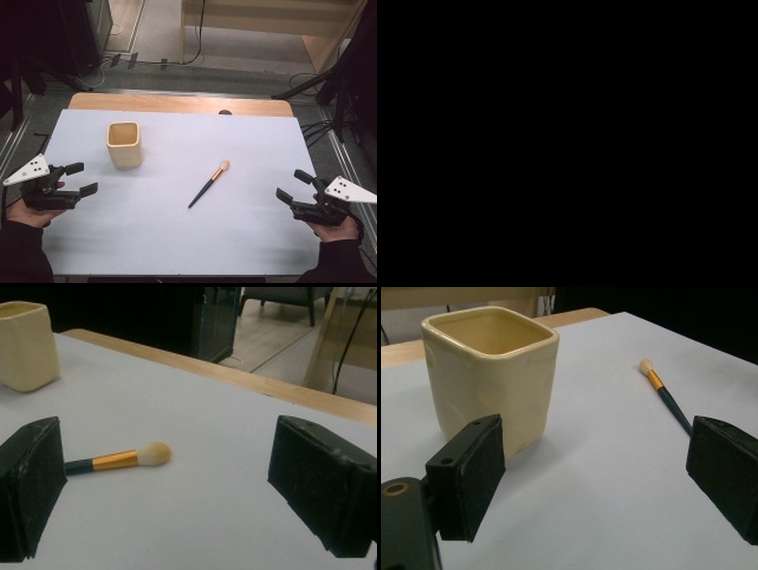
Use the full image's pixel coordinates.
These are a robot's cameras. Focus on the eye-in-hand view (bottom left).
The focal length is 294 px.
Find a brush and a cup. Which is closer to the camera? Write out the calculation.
Brush: pixel (122, 459), depth ≈ 29.8 cm
Cup: pixel (18, 344), depth ≈ 39.5 cm
Depths: 29.8 < 39.5
Closer: brush
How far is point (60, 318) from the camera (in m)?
1.108
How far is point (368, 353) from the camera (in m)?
1.281
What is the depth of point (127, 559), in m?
0.219
